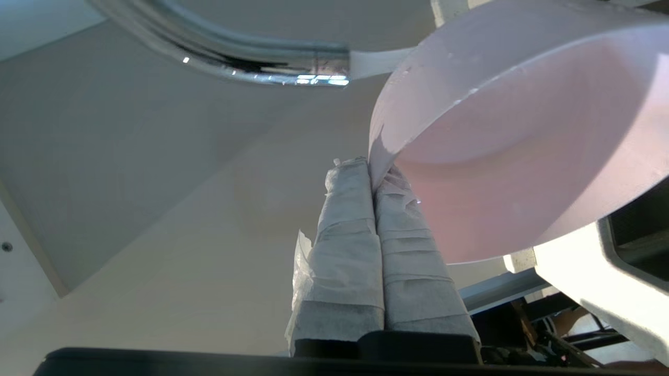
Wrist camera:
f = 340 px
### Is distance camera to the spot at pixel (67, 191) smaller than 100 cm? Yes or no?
yes

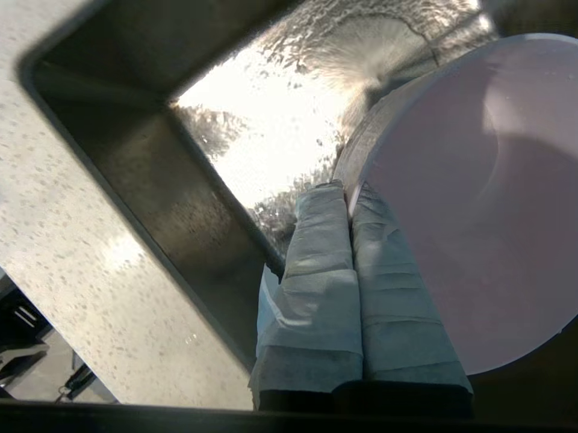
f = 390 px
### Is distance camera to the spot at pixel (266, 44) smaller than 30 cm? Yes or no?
no

